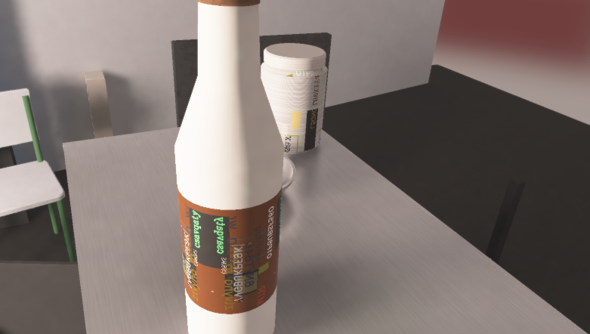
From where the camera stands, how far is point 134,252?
1.226ft

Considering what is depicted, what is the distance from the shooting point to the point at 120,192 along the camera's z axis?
45.2 centimetres

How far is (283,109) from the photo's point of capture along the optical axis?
51.7 centimetres

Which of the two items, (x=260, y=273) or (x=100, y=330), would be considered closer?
(x=260, y=273)

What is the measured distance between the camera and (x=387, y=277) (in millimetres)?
366

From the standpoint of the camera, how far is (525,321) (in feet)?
1.096

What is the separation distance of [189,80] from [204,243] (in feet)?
5.607

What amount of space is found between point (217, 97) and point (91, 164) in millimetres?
340

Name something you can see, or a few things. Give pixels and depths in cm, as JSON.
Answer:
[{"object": "bottle", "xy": [230, 175], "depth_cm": 22.5}, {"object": "jar", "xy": [296, 93], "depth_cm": 50.6}]

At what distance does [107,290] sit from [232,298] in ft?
0.411

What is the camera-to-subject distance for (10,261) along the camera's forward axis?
68.4cm

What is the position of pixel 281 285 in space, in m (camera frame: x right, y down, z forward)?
(-0.011, 0.092, 0.351)

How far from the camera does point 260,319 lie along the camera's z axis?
28.4 cm

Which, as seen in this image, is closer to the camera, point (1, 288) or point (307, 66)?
point (307, 66)

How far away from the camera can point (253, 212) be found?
0.240 m

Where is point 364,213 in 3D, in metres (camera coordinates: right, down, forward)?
(0.068, 0.046, 0.445)

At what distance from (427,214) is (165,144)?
1.041 ft

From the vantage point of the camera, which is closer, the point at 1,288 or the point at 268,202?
the point at 268,202
